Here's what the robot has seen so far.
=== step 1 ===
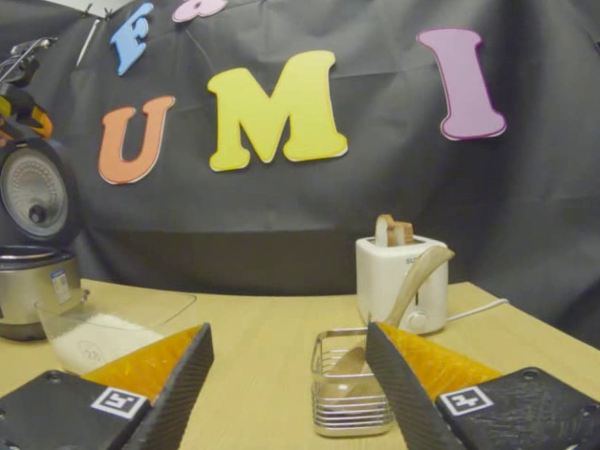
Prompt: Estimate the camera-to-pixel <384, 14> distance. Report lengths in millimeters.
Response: Maybe 634 mm.

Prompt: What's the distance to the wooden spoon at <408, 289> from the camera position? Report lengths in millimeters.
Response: 339 mm or so.

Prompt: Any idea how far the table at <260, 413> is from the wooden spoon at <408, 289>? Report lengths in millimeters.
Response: Straight line: 234 mm.

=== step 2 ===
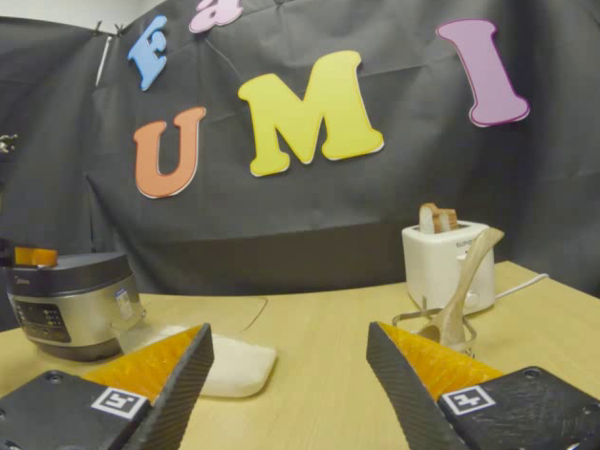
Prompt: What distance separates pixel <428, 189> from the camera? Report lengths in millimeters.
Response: Depth: 691 mm.

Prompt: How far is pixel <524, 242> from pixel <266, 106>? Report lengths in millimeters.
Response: Roughly 795 mm.

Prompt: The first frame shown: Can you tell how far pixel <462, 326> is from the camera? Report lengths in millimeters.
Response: About 484 mm.

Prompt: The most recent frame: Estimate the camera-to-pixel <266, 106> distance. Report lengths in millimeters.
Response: Maybe 815 mm.

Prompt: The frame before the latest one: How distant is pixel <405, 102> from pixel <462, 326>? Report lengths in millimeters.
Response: I get 545 mm.

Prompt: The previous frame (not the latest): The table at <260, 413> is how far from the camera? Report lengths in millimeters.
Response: Depth: 293 mm.

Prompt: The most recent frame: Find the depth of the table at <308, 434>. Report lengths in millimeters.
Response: Looks like 263 mm.

